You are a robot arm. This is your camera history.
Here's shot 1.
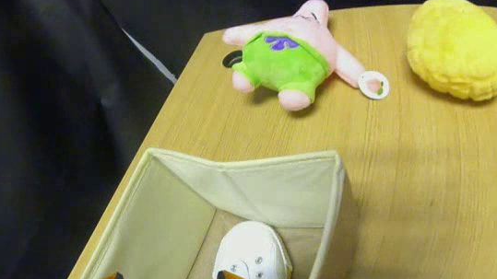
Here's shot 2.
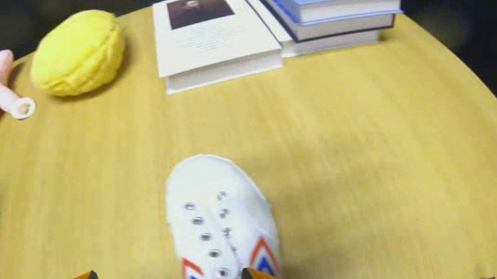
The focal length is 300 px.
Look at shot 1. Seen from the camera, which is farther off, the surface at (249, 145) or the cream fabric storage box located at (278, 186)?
surface at (249, 145)
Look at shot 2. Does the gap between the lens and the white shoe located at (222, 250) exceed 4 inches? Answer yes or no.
Yes.
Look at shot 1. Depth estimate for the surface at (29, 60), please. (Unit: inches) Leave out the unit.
26.4
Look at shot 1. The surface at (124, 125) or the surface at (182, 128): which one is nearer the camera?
surface at (182, 128)
